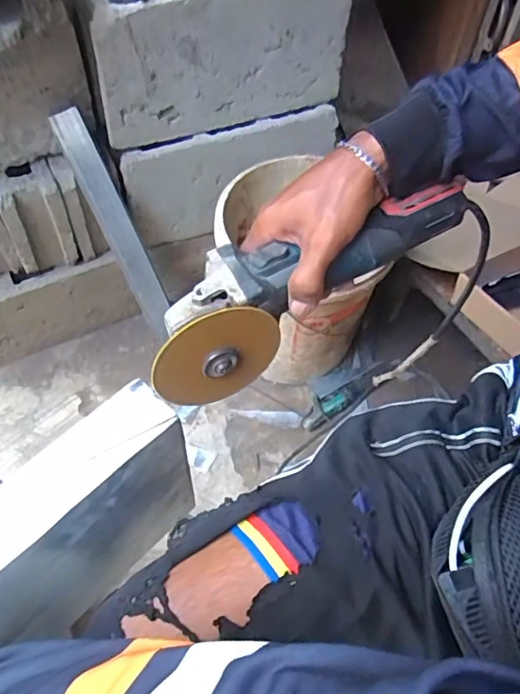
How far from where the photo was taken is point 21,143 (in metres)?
0.800

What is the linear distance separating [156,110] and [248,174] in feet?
0.602

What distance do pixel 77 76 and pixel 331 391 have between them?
70.0 cm

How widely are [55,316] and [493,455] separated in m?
0.867

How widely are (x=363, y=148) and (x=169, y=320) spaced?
19.0cm

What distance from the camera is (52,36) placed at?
0.692 m

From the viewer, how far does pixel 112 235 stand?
2.952 ft

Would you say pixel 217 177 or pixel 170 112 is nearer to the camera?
pixel 170 112

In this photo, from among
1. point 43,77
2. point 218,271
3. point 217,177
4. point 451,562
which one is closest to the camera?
point 451,562

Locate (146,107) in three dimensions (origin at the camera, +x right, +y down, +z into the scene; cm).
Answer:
(-17.1, -35.9, 80.1)

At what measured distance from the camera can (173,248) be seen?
1021 mm

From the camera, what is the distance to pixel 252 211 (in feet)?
3.256

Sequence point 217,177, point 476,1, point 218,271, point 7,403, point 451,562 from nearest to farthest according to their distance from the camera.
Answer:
point 451,562
point 218,271
point 217,177
point 7,403
point 476,1

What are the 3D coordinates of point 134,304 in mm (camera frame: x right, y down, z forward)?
(-268, -89, 1114)

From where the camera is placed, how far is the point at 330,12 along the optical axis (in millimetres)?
832

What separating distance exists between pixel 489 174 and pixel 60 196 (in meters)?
0.643

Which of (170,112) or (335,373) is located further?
(335,373)

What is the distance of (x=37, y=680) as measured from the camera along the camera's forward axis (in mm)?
234

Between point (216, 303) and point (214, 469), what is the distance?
636 millimetres

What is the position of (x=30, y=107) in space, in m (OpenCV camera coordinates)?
(-0.336, -0.350, 0.776)

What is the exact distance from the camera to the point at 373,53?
4.699ft

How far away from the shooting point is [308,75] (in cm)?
88.8

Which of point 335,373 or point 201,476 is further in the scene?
point 335,373
